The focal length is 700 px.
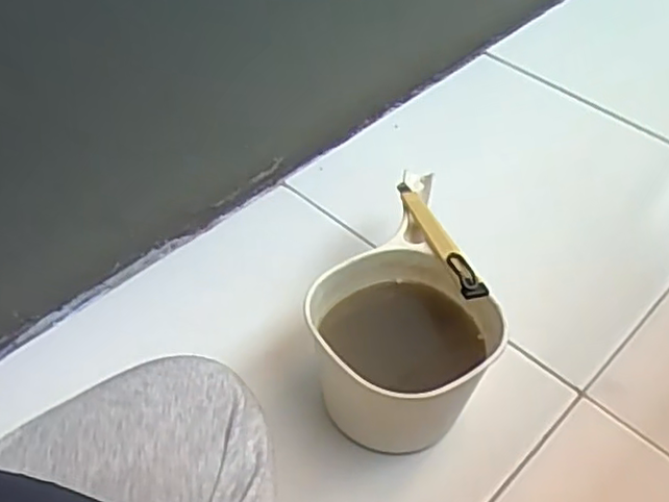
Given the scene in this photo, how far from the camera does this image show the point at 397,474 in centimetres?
59.1

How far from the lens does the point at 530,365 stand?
0.65 meters

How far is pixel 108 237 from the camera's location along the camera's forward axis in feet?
2.19

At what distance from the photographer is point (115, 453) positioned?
0.43m

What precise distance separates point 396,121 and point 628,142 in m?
0.31

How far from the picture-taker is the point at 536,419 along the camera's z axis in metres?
0.62

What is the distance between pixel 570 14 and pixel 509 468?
0.85 m

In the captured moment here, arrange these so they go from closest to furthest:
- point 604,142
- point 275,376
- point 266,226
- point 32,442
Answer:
1. point 32,442
2. point 275,376
3. point 266,226
4. point 604,142

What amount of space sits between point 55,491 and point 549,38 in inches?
42.44

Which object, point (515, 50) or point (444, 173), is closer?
point (444, 173)

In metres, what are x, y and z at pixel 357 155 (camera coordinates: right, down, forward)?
(0.030, -0.123, 0.906)

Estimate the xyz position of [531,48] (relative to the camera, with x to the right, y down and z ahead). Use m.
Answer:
(0.335, -0.344, 1.191)

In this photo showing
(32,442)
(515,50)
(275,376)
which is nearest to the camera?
(32,442)

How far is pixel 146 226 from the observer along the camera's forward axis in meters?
0.70

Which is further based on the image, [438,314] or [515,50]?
[515,50]

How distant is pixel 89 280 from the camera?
680mm

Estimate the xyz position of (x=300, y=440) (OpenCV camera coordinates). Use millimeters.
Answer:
(-30, 166, 617)

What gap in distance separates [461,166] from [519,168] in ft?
0.27

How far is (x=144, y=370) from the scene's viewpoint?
487 millimetres

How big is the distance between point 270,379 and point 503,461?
8.76 inches

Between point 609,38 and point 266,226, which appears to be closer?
point 266,226

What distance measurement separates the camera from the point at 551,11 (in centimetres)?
115.2

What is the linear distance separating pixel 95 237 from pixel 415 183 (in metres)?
0.31
